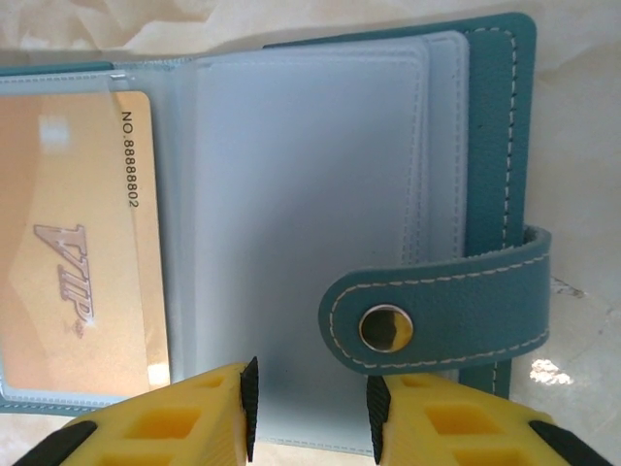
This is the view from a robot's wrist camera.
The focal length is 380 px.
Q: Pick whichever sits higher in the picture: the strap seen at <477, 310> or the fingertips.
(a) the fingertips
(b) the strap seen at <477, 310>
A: (b) the strap seen at <477, 310>
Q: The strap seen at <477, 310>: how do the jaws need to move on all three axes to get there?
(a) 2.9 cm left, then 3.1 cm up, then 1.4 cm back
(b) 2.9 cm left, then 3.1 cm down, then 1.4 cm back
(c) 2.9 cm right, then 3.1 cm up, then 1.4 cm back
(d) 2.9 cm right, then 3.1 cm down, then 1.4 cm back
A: (c) 2.9 cm right, then 3.1 cm up, then 1.4 cm back
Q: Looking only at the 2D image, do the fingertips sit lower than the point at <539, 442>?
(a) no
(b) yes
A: (a) no
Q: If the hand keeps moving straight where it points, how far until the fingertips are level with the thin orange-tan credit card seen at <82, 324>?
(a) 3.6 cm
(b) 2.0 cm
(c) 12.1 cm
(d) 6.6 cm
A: (b) 2.0 cm
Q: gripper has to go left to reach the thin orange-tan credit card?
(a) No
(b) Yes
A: (b) Yes
